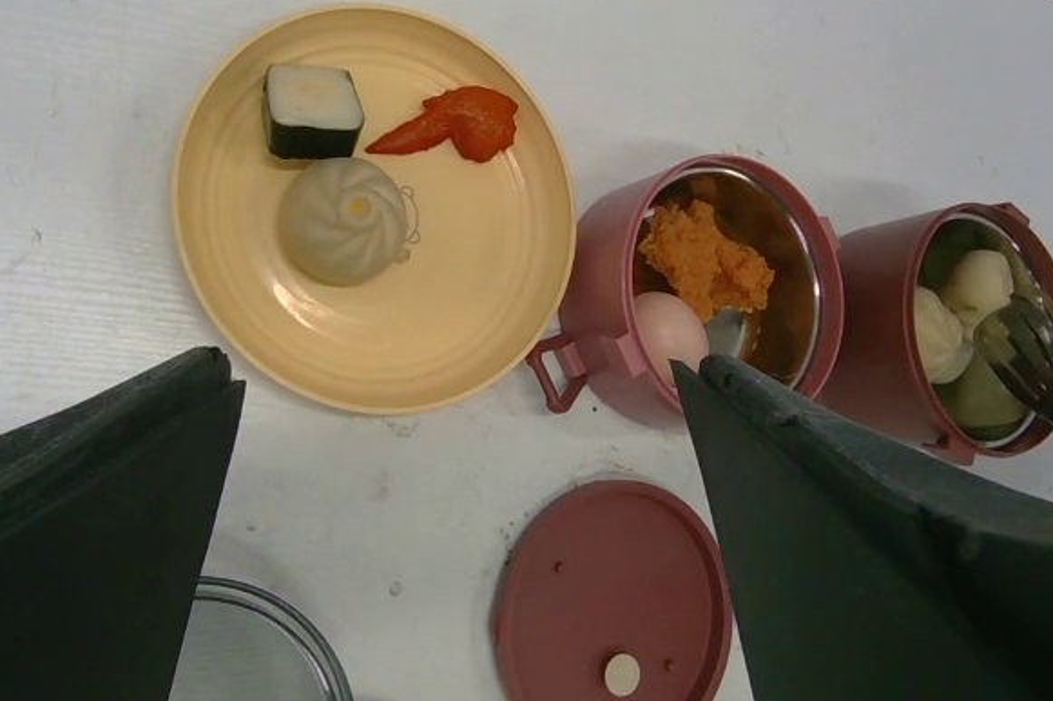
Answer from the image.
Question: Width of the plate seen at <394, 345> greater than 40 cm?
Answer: No.

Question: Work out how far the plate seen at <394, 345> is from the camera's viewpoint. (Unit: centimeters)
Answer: 38.9 cm.

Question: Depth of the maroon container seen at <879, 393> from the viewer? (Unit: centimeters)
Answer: 42.1 cm.

